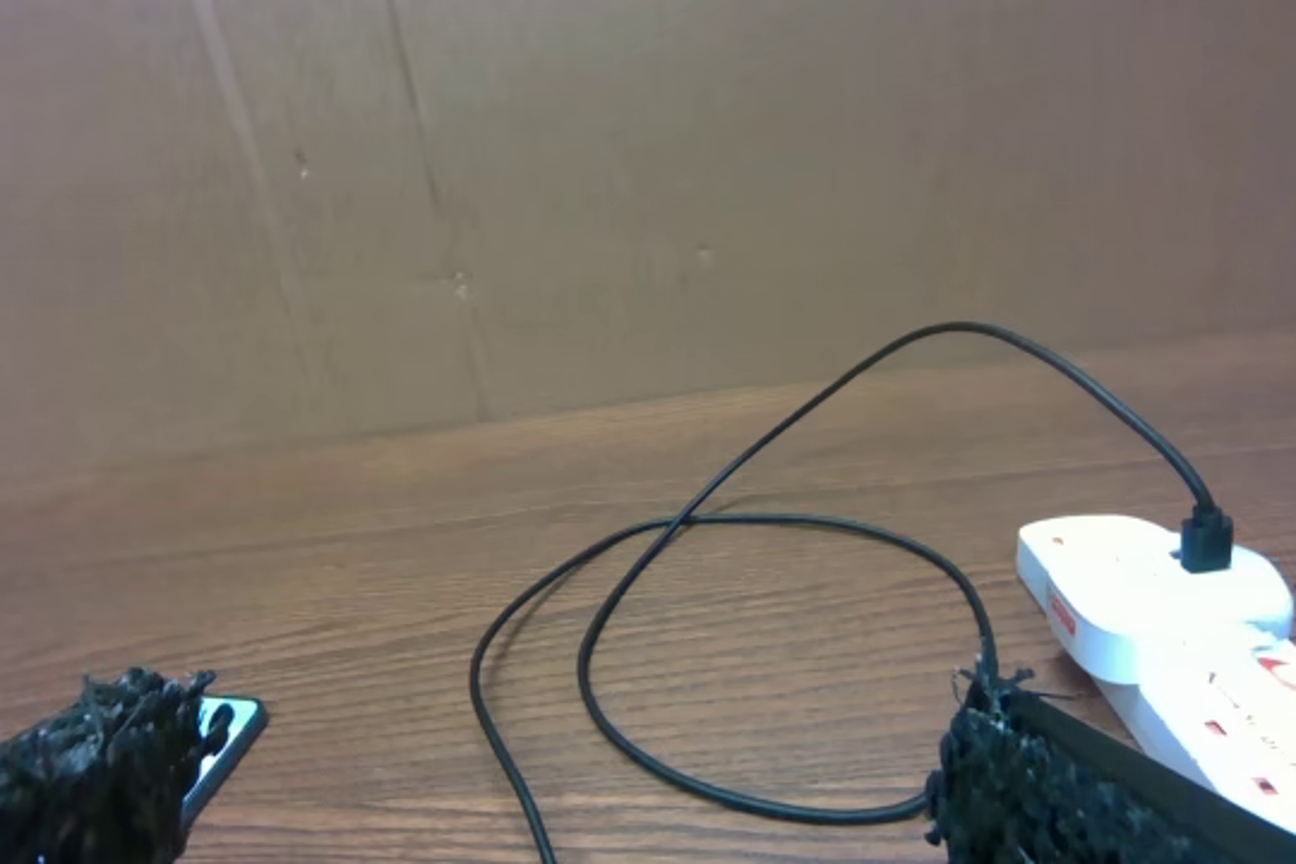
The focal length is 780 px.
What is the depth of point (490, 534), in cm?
50.1
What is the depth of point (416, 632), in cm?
42.2
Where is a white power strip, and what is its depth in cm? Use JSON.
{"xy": [1237, 711], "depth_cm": 25.9}
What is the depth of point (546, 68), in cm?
54.7
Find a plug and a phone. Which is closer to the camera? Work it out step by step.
Plug: at (1208, 526), depth ≈ 26.9 cm
Phone: at (238, 711), depth ≈ 37.6 cm
Compare the depths: 26.9 < 37.6
Answer: plug
